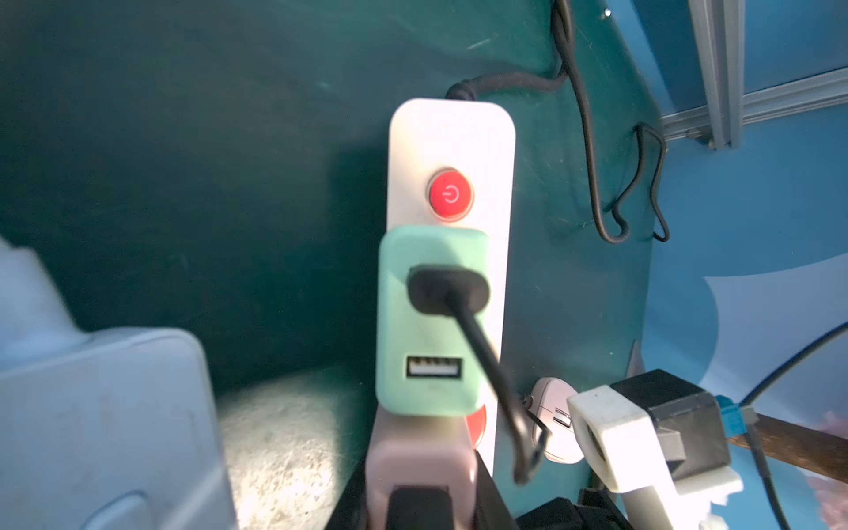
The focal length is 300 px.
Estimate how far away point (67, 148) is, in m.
0.07
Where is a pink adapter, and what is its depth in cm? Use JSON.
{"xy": [415, 452], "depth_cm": 7.0}
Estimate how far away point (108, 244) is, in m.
0.08
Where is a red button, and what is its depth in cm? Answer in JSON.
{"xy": [451, 195], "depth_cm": 9.4}
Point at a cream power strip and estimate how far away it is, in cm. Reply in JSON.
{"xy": [452, 138], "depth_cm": 9.5}
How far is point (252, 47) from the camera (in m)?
0.10
